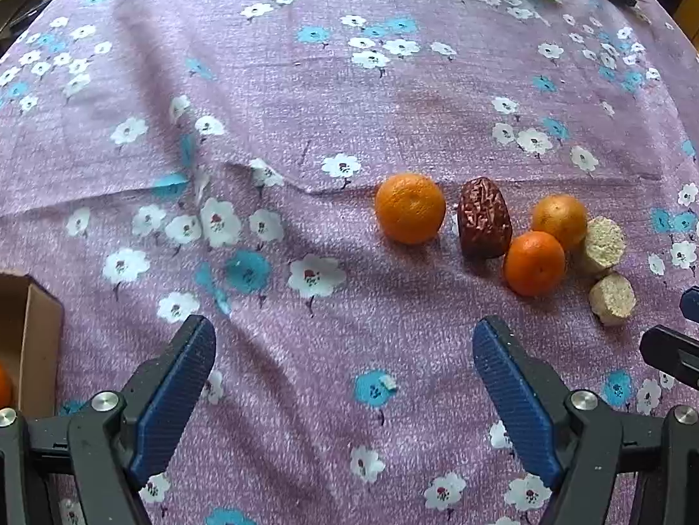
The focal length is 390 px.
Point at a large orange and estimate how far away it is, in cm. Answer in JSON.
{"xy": [408, 200], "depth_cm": 18.3}
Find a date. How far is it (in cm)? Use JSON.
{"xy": [485, 225], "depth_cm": 18.4}
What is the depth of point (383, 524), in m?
0.13
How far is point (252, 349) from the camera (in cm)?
17.0
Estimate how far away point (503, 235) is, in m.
0.18
